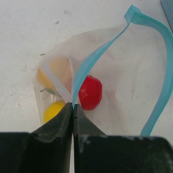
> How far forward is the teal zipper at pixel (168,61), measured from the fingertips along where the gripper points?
About 9.1 in
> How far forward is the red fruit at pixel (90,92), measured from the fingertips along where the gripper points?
About 4.1 in
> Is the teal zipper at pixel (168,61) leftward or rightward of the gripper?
Right
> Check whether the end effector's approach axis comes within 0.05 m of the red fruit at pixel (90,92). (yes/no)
No
